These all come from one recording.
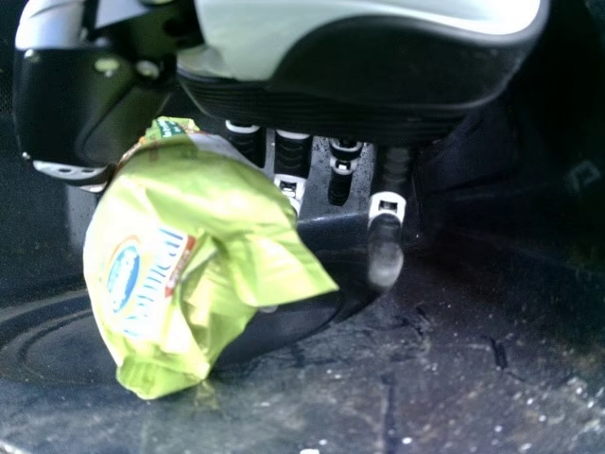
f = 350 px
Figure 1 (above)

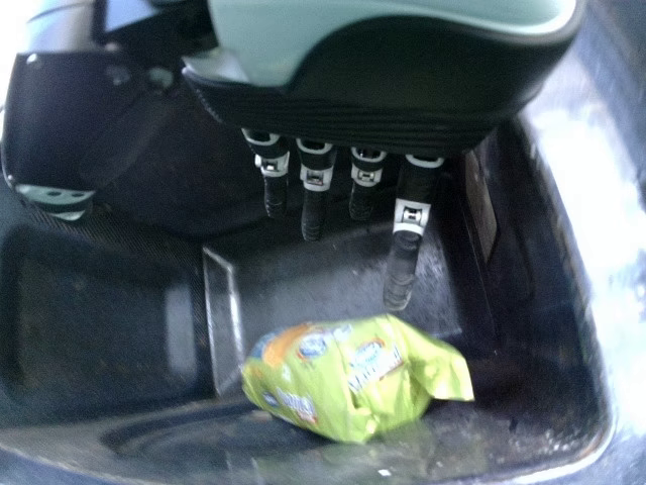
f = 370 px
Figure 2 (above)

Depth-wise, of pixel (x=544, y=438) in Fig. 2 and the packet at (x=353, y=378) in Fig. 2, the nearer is pixel (x=544, y=438) in Fig. 2.
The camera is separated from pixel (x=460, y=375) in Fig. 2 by thirteen centimetres.
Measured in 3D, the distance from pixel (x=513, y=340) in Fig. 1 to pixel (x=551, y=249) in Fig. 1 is two centimetres.
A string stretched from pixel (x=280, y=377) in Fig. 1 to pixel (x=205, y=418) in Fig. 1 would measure two centimetres.
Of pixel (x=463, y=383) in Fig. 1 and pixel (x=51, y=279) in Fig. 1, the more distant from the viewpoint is pixel (x=51, y=279) in Fig. 1.
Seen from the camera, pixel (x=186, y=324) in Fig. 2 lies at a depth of thirty-four centimetres.
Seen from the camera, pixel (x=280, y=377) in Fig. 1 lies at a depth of seven centimetres.
